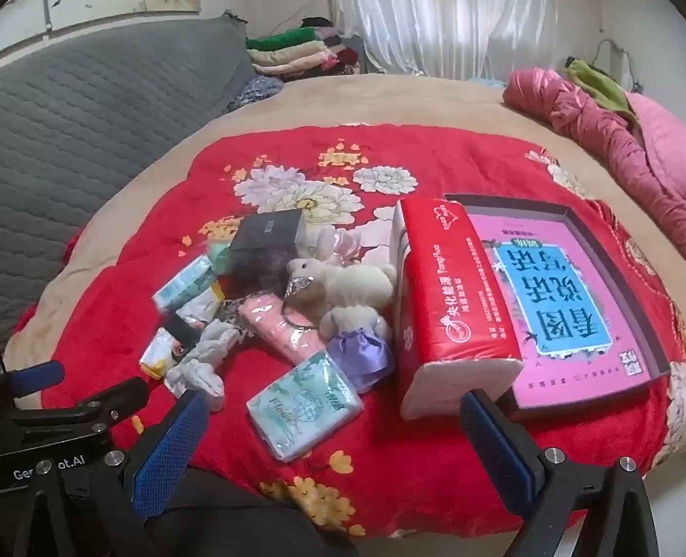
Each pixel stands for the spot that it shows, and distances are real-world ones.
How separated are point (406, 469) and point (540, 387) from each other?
13.7cm

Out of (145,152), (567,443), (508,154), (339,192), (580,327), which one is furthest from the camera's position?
(145,152)

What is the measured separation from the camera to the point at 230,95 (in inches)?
48.42

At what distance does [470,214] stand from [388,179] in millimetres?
161

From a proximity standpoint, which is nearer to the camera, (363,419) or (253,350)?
(363,419)

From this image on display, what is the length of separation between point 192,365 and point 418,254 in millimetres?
202

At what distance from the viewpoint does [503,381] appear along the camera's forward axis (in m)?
0.172

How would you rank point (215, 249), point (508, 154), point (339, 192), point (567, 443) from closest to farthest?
point (567, 443)
point (215, 249)
point (339, 192)
point (508, 154)

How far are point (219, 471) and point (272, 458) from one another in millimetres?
53

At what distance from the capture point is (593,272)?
30.3 centimetres

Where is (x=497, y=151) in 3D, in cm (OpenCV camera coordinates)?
(33.5, -28.2, 55.1)

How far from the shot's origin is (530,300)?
11.06 inches

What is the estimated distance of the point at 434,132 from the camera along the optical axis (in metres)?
0.634

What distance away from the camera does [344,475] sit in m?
0.193

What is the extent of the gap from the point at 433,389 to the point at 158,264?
0.395 m

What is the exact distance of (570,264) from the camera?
12.46 inches

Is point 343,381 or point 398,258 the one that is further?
point 398,258

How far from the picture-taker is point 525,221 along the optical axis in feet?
1.257

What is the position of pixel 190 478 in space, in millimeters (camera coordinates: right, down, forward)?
(-125, 160, 181)

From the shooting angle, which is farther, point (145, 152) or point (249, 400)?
point (145, 152)

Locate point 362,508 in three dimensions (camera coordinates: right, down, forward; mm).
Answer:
(17, 180, 185)

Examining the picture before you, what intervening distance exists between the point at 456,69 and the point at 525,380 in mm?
2931

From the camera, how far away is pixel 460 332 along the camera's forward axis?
0.557 ft
